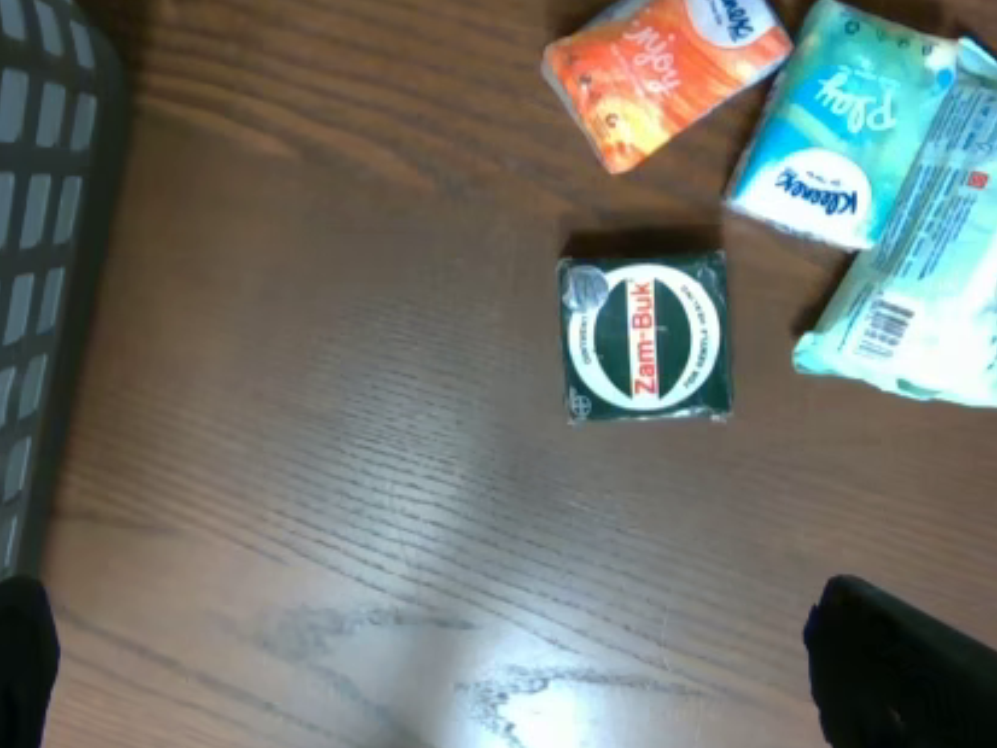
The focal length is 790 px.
(1) Not the length, the width: how wide is the green Zam-Buk box at 645,307? No need to be exact.
Solution: Around 6 cm, I'd say.
(2) Depth reading at the green Zam-Buk box at 645,307? No need to be exact.
Solution: Approximately 29 cm.
(3) What's the camera's distance to the orange Kleenex pack at 689,42? No need to be exact.
Solution: Somewhere near 27 cm.
